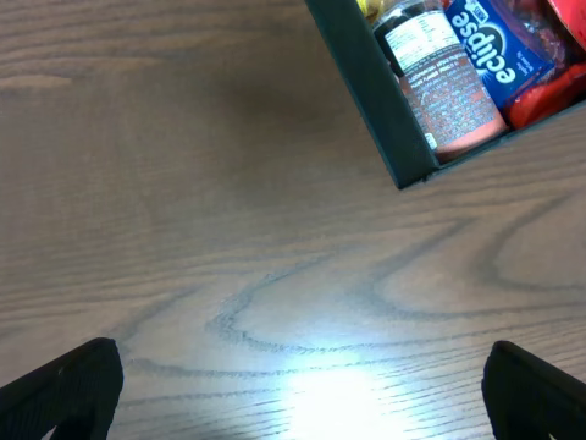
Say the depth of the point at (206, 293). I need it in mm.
Seen from the camera, the point at (206, 293) lies at a depth of 306mm.
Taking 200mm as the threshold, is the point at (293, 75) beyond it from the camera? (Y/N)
Y.
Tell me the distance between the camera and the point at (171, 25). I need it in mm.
The point at (171, 25) has a depth from the camera of 316mm.
